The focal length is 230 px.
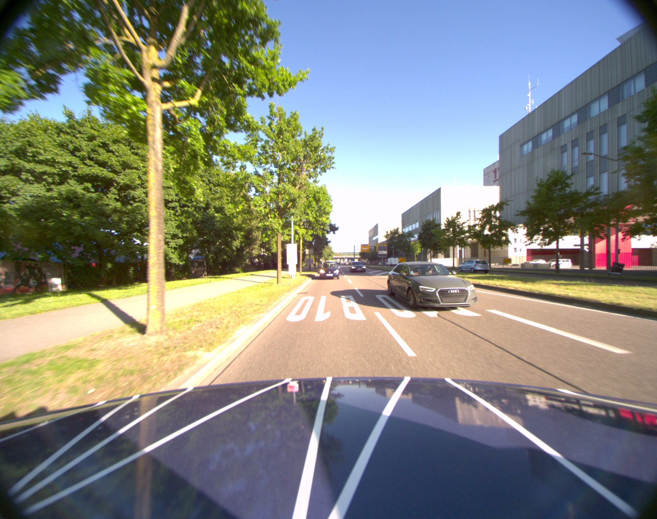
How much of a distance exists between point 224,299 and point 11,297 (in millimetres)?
11812

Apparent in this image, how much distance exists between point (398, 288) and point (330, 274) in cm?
1134

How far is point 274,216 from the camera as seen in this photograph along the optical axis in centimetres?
1554

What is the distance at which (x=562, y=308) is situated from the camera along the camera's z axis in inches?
276

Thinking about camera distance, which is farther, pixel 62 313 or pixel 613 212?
pixel 613 212

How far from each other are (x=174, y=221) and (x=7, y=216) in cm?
693

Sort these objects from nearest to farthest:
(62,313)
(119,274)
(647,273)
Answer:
(62,313)
(119,274)
(647,273)

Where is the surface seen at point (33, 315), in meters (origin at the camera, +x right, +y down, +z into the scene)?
(-8.00, 1.45, 6.23)

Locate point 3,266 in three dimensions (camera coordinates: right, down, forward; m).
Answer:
(-16.50, 0.22, 11.65)

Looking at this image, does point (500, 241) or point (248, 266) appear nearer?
point (500, 241)

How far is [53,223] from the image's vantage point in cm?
1094

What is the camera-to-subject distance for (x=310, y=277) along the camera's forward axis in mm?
19870

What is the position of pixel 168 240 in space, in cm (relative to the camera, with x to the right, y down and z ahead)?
(-1070, -146, 1532)

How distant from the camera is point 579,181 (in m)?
27.6

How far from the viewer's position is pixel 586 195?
22.1m

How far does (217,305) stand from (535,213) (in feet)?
96.4

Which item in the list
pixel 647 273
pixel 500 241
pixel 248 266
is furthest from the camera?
pixel 248 266

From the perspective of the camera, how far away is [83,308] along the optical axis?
23.8 ft

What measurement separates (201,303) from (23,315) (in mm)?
4209

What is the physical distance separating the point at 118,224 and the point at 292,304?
499 inches

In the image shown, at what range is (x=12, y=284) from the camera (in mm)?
11944

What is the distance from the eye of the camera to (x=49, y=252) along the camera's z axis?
38.4 feet

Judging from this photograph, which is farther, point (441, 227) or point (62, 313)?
point (441, 227)
